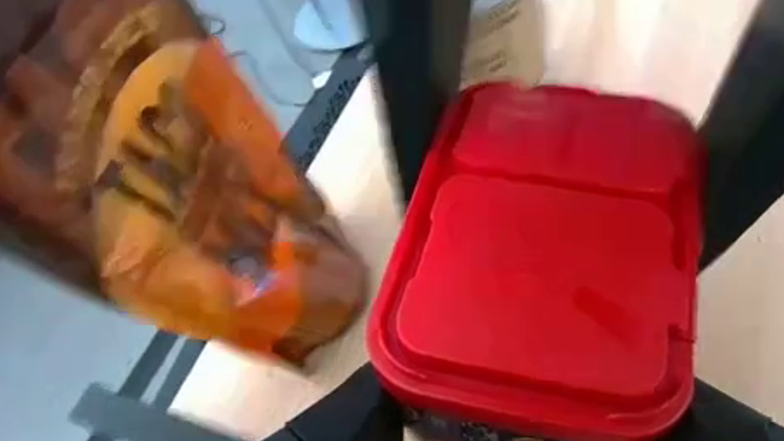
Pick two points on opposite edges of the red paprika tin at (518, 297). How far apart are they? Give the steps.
Physical size ~ 4.4 cm
Edges: (381, 290), (694, 307)
Apparent size = sqrt((694 - 381)**2 + (307 - 290)**2) = 313 px
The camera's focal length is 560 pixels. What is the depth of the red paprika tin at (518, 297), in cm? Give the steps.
Depth = focal length * physical size / apparent size = 560 * 4.4 / 313 = 7.9 cm
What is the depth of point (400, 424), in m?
0.091
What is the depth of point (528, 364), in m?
0.075
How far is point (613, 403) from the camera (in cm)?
7.3
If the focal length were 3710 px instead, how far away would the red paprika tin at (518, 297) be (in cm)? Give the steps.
Depth = focal length * physical size / apparent size = 3710 * 4.4 / 313 = 52.2 cm
